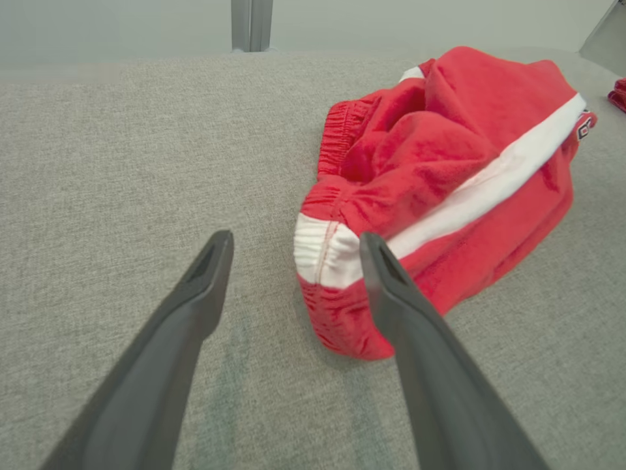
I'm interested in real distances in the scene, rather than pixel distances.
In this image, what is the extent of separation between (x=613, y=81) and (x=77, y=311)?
26.36 inches

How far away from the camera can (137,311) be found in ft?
0.45

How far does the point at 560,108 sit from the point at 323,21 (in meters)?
0.56

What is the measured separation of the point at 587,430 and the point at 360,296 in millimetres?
139

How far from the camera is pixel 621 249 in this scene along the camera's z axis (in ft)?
0.74

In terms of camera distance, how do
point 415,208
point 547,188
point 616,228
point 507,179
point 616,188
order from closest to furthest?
point 415,208
point 507,179
point 547,188
point 616,228
point 616,188

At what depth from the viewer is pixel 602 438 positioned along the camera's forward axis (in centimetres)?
15.5

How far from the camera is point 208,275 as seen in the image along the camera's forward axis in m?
0.08

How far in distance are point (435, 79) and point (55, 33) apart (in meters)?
0.59

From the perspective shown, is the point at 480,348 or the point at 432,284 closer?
the point at 432,284

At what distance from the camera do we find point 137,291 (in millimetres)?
142

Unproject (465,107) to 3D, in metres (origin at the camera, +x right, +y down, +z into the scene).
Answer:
(0.081, -0.068, 0.172)

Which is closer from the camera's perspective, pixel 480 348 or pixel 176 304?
pixel 176 304

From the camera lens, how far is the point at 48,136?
0.621 ft

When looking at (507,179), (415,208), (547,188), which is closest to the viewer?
(415,208)

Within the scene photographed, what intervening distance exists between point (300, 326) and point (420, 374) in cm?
8.8

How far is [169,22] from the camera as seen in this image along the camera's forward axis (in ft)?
1.65

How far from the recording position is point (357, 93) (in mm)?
282

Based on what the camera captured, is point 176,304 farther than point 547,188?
No

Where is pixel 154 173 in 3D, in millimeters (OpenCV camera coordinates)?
(-96, -38, 185)

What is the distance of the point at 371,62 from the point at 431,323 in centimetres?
33.9

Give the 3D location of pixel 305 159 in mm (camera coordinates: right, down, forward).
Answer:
(-5, -51, 215)

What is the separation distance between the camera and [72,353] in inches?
4.85
